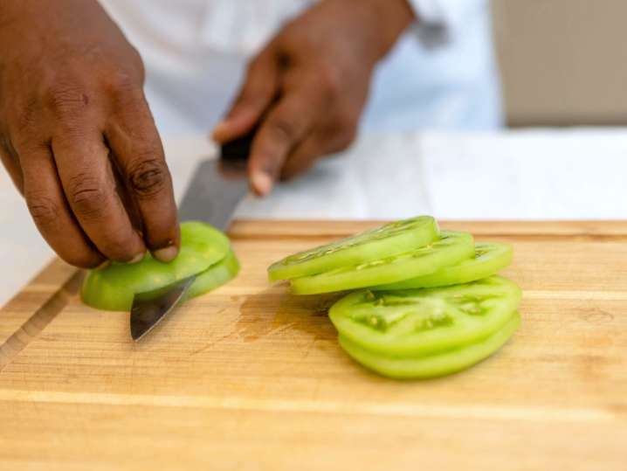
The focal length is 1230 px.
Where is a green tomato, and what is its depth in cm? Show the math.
Location: (425, 316)
Endpoints: (336, 327), (518, 304)
Apparent size = sqrt((518 - 336)^2 + (327 - 304)^2) = 183 px
True size ≈ 7.5 cm
Depth = focal length * true size / apparent size = 1230 * 7.5 / 183 = 50.4 cm
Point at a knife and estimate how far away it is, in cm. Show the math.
Location: (205, 207)
Endpoints: (135, 340), (251, 132)
Apparent size = sqrt((251 - 135)^2 + (340 - 132)^2) = 238 px
True size ≈ 13.0 cm
Depth = focal length * true size / apparent size = 1230 * 13.0 / 238 = 67.2 cm
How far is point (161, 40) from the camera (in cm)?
84.8
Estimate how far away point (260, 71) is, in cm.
75.3
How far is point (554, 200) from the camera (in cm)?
70.0
